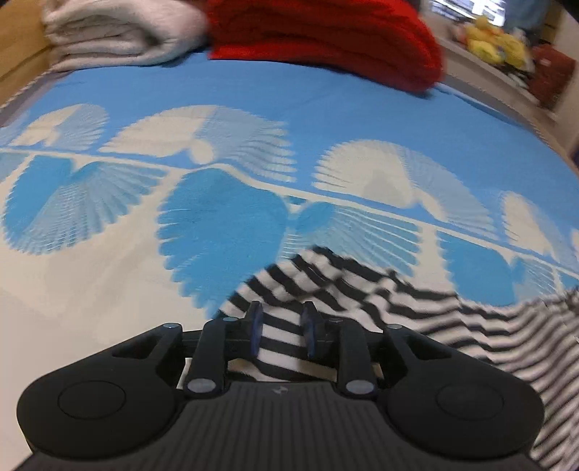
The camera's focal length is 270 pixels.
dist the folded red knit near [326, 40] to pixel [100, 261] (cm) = 61.1
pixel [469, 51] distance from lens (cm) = 75.9
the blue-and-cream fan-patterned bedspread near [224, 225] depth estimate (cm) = 24.8
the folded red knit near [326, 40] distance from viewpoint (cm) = 48.1
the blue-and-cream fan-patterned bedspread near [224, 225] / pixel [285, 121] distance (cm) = 21.3
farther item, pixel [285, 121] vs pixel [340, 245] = pixel [285, 121]
